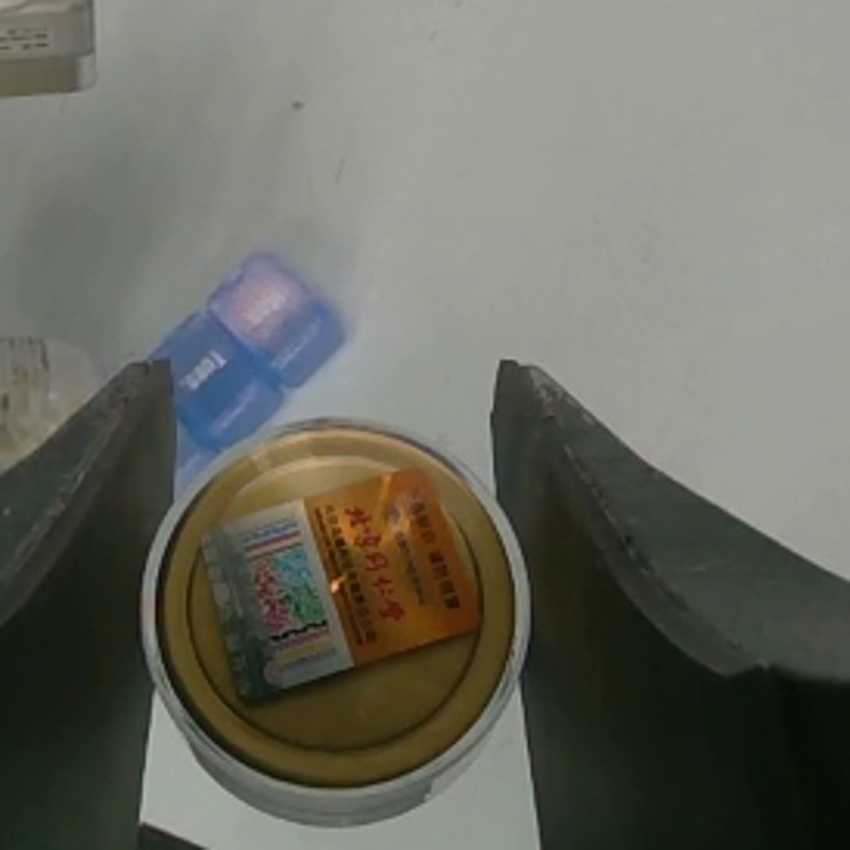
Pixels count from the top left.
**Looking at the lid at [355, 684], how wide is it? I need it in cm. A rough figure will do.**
roughly 3 cm

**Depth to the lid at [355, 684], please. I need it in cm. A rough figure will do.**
The camera is 11 cm from the lid at [355, 684].

